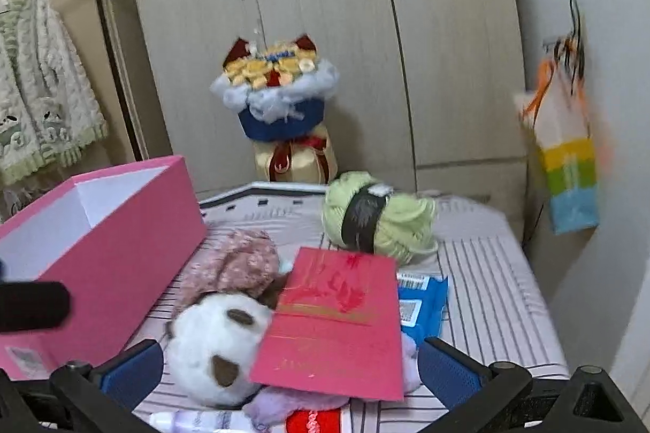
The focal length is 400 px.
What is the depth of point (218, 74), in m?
1.036
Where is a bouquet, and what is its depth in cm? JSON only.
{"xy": [278, 95], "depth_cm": 77.7}
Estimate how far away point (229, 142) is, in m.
1.134
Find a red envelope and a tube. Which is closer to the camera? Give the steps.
Red envelope: pixel (338, 325), depth ≈ 26.7 cm
Tube: pixel (209, 426), depth ≈ 23.5 cm
Depths: 23.5 < 26.7
Closer: tube
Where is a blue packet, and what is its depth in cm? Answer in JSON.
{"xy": [420, 303], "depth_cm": 30.1}
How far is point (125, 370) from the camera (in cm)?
10.3
